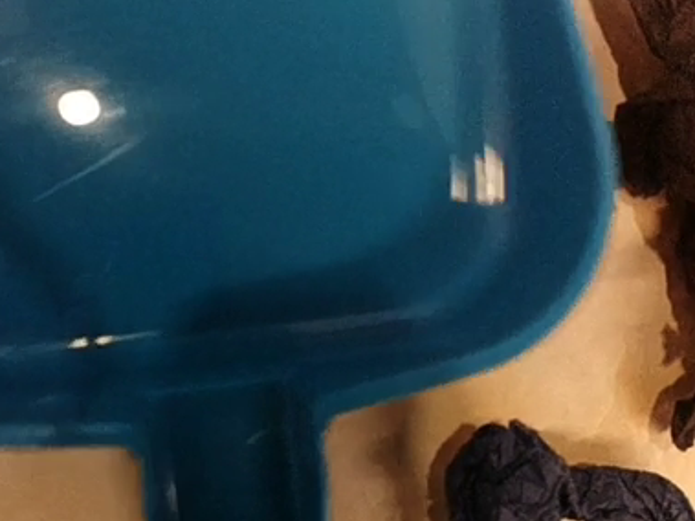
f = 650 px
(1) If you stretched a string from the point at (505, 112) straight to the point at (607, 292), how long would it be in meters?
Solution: 0.036
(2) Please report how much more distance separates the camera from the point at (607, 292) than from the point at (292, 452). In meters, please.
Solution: 0.033
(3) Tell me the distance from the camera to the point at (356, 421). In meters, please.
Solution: 0.097
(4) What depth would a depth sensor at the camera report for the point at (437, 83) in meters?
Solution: 0.104
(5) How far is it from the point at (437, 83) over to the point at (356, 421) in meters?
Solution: 0.056
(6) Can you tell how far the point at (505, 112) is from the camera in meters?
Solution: 0.106
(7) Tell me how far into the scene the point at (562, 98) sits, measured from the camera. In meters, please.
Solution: 0.103
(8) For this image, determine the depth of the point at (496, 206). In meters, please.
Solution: 0.104
